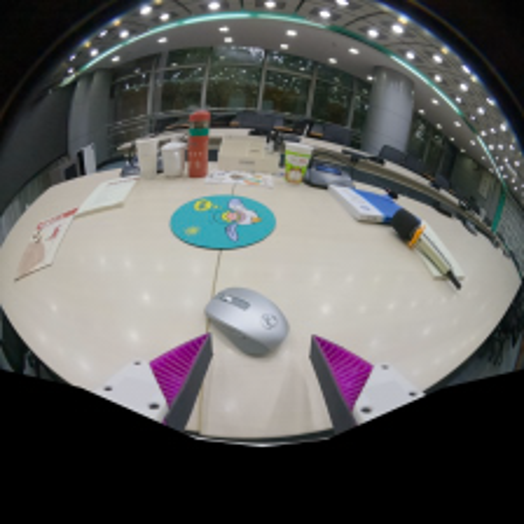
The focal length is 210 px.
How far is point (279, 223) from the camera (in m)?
0.43
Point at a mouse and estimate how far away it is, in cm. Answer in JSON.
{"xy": [249, 319], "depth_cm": 20.5}
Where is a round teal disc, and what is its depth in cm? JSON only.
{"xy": [218, 221], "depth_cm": 40.0}
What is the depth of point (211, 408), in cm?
15.5
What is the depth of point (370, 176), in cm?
310.7
